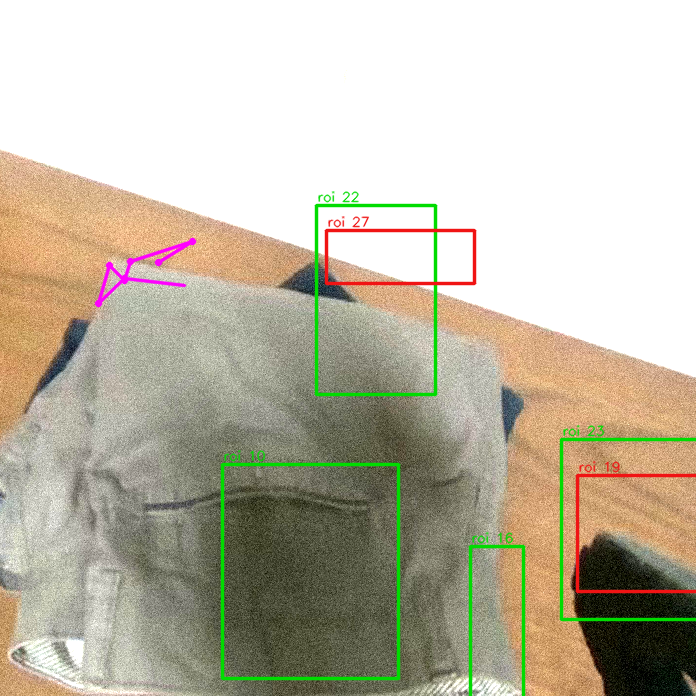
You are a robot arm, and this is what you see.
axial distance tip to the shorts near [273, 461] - 8.9 inches
